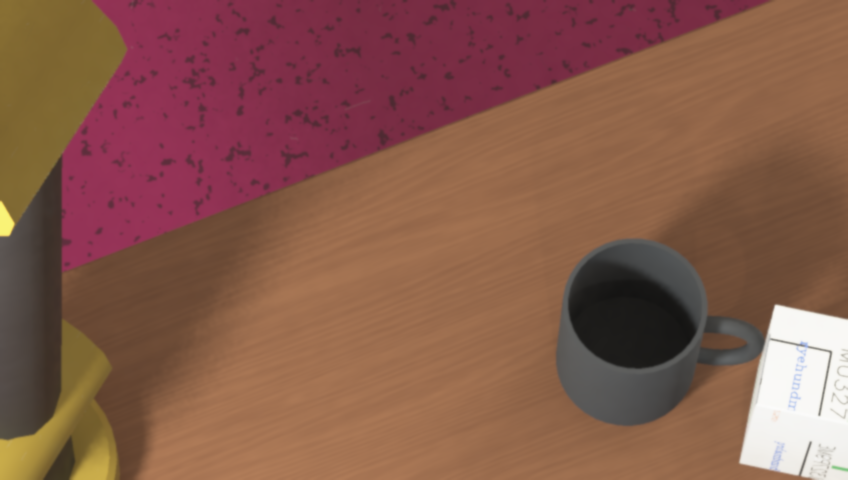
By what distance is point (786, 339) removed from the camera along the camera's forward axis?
6.960 feet

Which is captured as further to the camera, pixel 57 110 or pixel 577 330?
pixel 577 330

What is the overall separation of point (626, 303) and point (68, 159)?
1017 mm

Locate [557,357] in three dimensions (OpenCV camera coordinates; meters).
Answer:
(0.079, 0.069, 2.212)

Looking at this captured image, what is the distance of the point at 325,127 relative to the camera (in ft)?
10.40

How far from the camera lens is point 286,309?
2.24 m

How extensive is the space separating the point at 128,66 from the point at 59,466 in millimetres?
1103

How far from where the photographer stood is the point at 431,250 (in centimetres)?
225.2

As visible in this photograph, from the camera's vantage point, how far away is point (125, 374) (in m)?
2.22

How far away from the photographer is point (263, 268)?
7.372 feet

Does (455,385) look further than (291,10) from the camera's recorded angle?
No

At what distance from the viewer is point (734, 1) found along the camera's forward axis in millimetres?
3217

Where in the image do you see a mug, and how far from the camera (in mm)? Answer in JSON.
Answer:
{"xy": [639, 332], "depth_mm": 2230}

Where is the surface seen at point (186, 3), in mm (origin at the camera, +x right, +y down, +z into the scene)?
(-203, -202, 3211)

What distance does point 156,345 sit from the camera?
7.310 feet

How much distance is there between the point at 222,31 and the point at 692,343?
114.0 cm

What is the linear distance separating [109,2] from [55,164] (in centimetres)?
154.3

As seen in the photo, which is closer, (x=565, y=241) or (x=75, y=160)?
(x=565, y=241)
